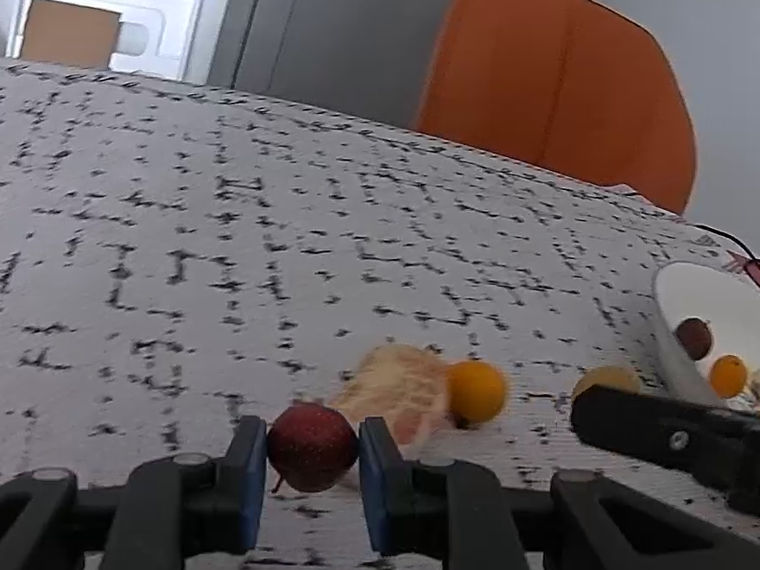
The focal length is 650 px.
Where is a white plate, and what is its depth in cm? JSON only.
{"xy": [751, 329], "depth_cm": 36.4}
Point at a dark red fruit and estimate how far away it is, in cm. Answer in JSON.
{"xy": [310, 442], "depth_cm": 13.5}
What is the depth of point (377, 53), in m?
1.652
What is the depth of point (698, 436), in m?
0.129
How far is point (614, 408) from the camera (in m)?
0.160
